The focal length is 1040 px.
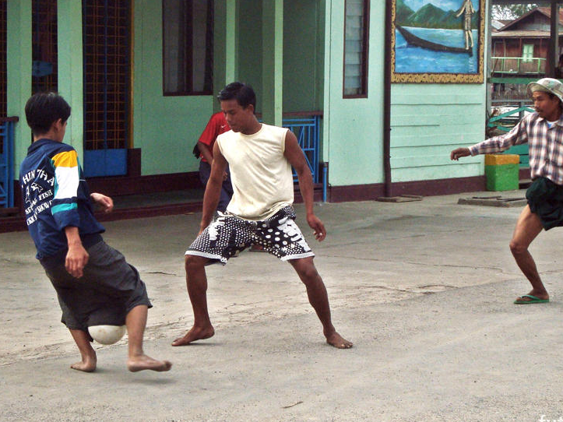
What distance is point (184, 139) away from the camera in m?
14.0

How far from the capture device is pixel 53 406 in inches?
192

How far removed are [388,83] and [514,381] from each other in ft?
31.8

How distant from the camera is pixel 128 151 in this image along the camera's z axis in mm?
13409

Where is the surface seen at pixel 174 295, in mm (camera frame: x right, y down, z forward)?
(-809, 636, 7832)

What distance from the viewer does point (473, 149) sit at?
24.2 ft

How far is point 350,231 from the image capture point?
37.9ft

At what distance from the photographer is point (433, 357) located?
19.3 ft

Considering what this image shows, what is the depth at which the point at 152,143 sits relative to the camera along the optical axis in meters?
13.7

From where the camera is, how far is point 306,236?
36.1ft

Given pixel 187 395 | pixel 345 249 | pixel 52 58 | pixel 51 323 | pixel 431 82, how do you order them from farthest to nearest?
pixel 431 82, pixel 52 58, pixel 345 249, pixel 51 323, pixel 187 395

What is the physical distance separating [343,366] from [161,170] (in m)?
8.50

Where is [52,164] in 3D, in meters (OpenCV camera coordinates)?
(-1.12, -0.23, 5.08)

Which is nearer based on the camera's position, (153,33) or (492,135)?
(153,33)

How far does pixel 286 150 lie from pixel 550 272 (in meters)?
3.70

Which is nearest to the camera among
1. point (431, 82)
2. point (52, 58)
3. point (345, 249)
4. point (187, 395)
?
point (187, 395)

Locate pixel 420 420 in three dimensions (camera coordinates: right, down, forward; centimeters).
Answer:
(63, 95, 470)

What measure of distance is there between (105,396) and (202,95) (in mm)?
9470

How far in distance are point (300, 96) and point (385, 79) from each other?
4.27ft

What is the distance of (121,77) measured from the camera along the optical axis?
13.4m

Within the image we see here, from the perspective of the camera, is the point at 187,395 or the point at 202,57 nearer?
the point at 187,395

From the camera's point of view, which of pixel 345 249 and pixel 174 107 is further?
pixel 174 107

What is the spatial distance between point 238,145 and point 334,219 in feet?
21.3
